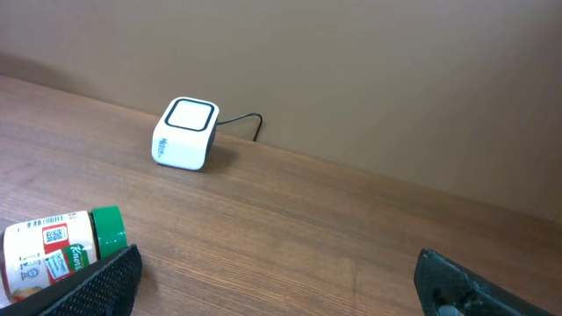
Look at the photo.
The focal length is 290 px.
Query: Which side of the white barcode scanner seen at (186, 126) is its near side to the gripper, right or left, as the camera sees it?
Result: right
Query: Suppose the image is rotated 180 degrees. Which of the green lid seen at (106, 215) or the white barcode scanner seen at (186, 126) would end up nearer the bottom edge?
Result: the white barcode scanner
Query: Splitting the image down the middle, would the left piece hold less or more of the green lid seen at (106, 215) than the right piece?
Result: more
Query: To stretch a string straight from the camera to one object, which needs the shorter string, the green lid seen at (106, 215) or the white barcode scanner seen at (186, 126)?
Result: the green lid
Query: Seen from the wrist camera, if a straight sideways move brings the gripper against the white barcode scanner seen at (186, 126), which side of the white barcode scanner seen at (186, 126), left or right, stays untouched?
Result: left
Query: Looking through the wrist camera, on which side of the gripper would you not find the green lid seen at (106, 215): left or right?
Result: right
